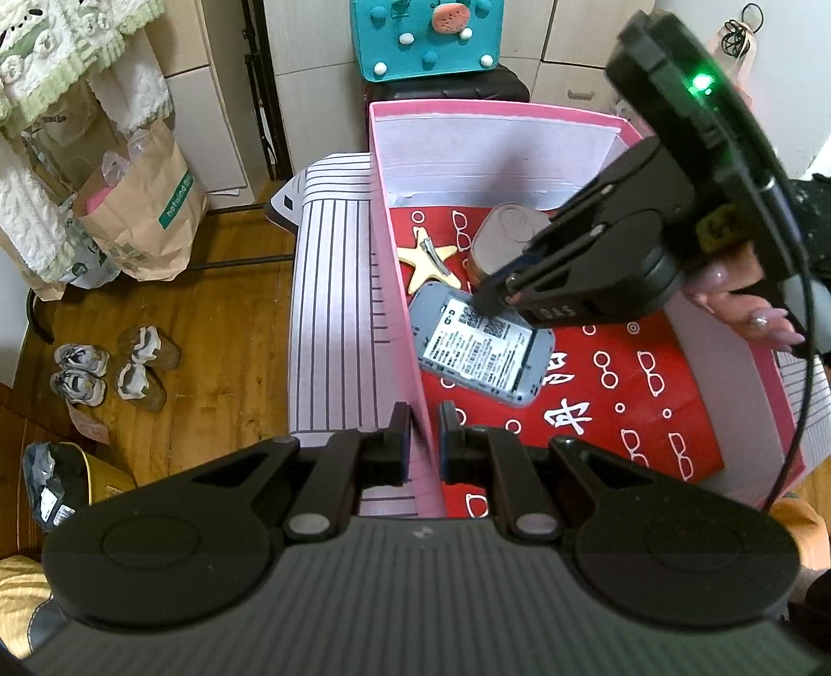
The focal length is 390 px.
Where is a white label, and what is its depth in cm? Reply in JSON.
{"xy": [486, 350], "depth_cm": 24.5}
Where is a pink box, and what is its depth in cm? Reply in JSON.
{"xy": [437, 153], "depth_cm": 27.2}
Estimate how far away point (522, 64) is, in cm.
88.5
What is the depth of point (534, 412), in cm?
23.1
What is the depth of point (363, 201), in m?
0.321
